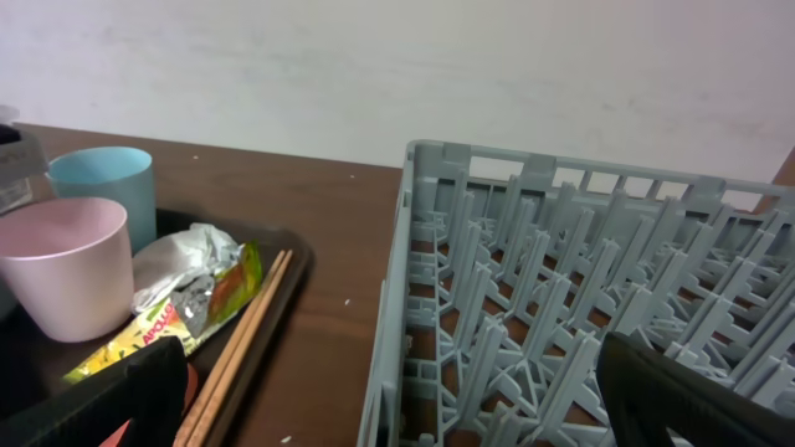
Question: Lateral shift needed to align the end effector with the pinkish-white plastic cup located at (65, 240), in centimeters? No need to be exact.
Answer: left: 23 cm

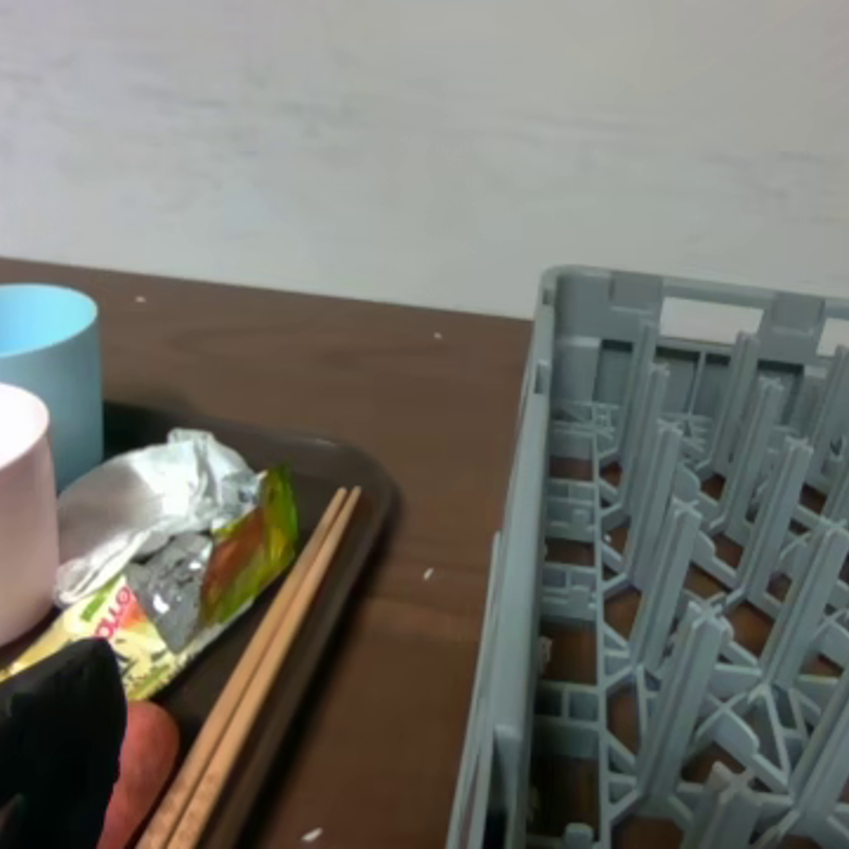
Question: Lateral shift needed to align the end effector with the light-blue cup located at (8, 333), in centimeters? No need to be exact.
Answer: left: 24 cm

